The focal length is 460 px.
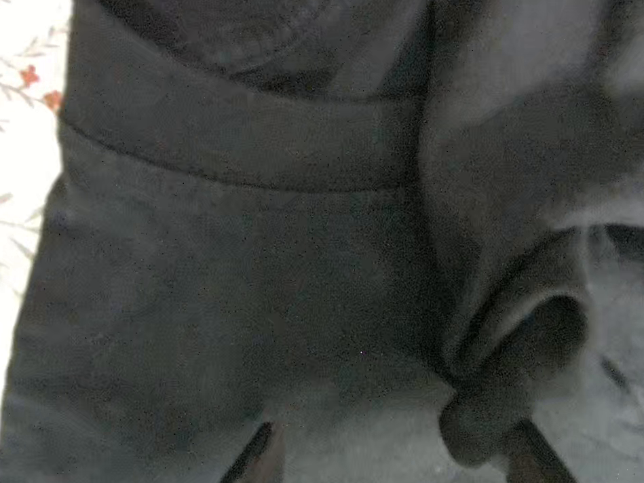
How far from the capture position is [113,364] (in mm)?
113

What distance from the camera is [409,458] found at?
120 millimetres

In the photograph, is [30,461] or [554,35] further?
[30,461]

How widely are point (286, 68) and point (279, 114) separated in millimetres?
11

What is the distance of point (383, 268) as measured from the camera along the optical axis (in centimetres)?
11.2

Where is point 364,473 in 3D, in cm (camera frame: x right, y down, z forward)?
(1.2, 5.3, 12.0)

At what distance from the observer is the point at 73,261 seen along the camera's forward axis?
111 mm

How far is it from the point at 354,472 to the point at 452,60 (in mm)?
96

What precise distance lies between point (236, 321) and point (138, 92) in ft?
0.170

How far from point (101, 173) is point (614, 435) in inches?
5.38

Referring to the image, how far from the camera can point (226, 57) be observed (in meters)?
0.102

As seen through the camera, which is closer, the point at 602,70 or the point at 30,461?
the point at 602,70

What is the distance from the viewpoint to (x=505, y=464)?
9.6 cm

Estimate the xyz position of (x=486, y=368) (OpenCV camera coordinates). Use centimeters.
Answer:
(3.9, 2.7, 10.5)

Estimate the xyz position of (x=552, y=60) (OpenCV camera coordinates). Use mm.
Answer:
(54, -40, 97)

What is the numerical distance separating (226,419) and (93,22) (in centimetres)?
8.6

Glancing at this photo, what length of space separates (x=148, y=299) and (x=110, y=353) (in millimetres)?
13

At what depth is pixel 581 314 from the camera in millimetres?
90

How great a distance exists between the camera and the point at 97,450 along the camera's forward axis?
0.114m

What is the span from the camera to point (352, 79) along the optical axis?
105 mm
